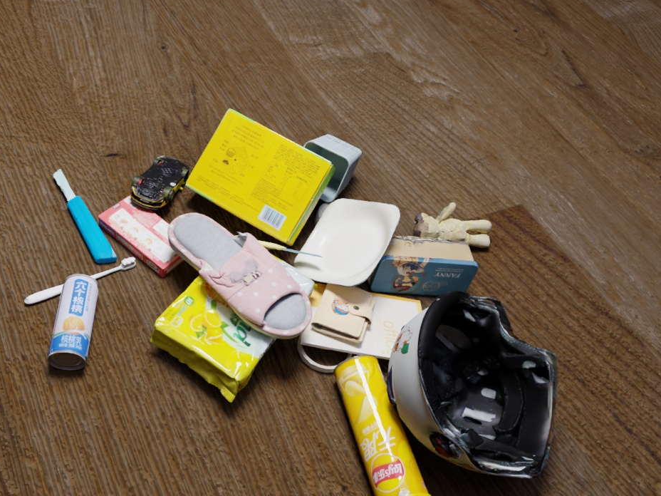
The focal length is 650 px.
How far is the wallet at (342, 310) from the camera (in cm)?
102.8
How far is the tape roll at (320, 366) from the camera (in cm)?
101.3
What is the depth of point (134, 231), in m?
1.072
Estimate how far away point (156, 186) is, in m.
1.129
